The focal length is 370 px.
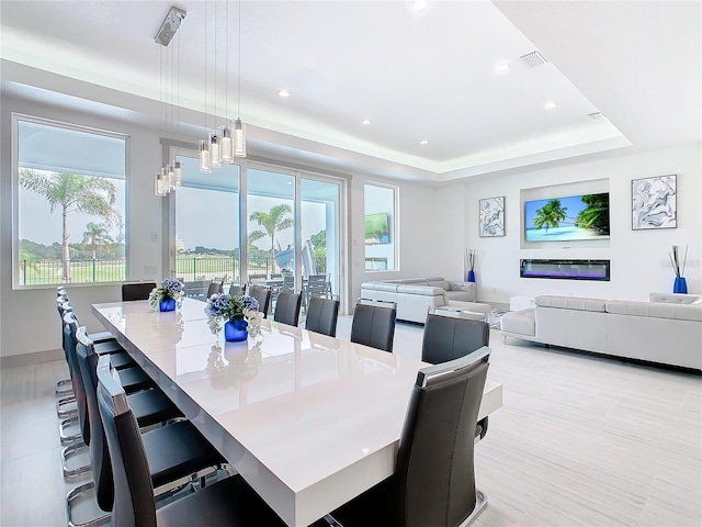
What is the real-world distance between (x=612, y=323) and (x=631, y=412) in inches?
55.4

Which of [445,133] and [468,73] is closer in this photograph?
[468,73]

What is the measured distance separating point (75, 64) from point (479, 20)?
4160mm

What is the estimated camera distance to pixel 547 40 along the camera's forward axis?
280 centimetres

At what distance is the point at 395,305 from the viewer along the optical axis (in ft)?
7.84

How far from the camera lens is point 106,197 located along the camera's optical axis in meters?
4.63

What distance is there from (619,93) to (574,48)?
4.21ft

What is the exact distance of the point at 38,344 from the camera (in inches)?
163

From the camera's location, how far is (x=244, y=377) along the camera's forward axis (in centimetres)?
150

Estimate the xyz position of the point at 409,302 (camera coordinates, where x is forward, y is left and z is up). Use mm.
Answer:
(6195, -980, -650)

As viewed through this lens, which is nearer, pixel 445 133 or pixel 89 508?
pixel 89 508

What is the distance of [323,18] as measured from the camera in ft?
10.2

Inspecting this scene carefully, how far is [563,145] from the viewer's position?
6.67 m

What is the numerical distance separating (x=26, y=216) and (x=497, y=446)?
5160mm

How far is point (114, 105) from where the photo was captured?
4105mm

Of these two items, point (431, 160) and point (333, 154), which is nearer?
point (333, 154)

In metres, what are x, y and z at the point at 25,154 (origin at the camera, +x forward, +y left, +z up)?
(4.12, 3.61, 1.21)

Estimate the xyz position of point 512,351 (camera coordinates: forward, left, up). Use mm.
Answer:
(4605, -2009, -1096)

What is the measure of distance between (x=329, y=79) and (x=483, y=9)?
1.84m

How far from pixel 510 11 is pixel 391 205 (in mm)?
5889

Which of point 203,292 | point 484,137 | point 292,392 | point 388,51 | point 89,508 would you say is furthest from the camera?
point 484,137

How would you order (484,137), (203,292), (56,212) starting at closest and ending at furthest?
(56,212)
(203,292)
(484,137)

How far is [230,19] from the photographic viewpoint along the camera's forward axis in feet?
10.3
